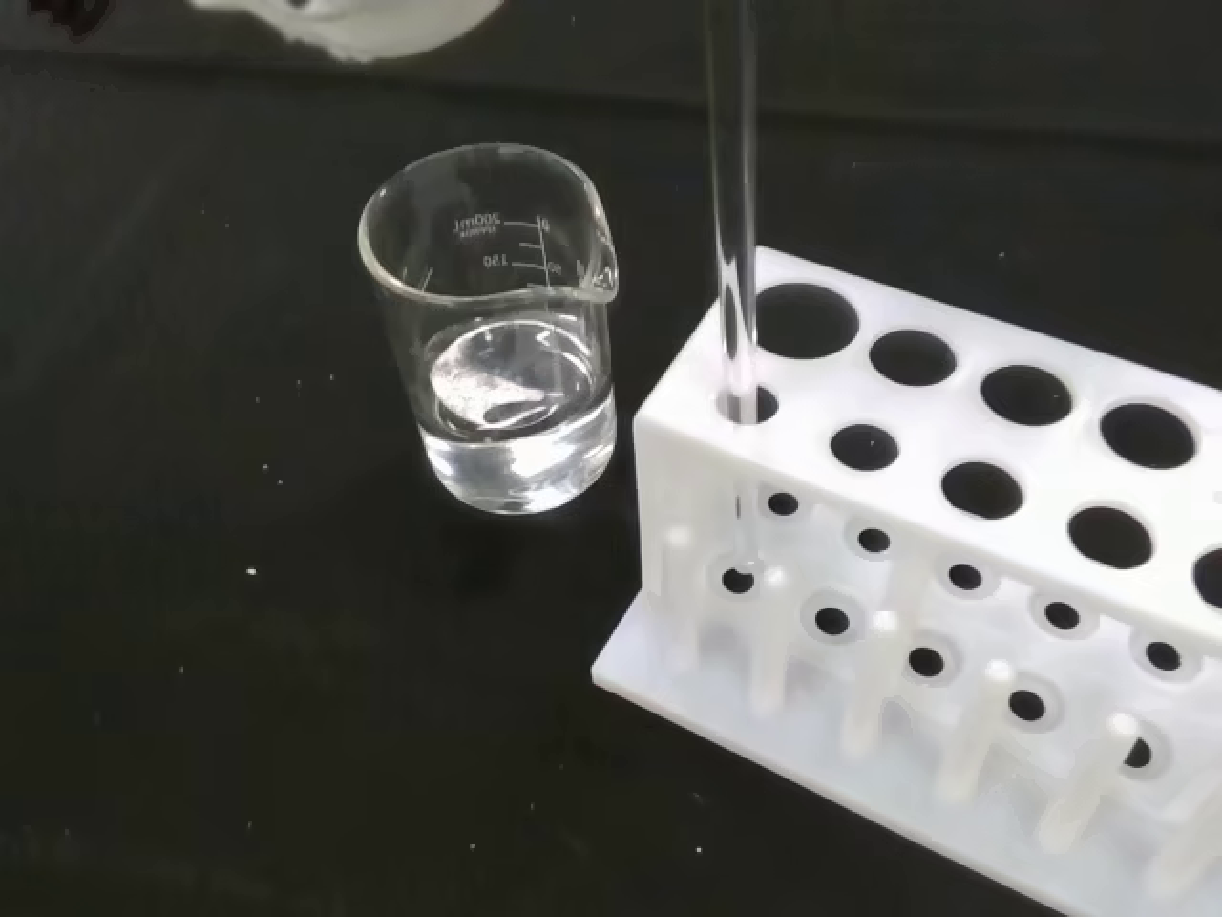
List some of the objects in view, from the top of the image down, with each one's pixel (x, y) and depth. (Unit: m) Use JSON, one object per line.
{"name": "glass beaker", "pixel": [493, 266], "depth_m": 0.373}
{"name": "white object", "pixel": [961, 587], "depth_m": 0.345}

